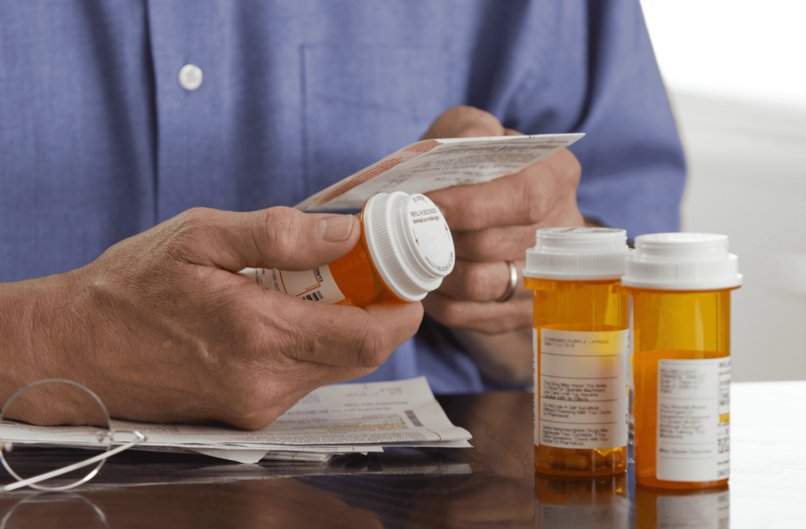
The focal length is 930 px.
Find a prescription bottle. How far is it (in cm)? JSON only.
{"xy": [682, 356], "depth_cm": 34.5}
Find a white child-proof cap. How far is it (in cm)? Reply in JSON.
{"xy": [682, 263], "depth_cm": 33.4}
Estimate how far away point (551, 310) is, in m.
0.37
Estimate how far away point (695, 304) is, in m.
0.34
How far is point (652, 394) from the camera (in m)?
0.34
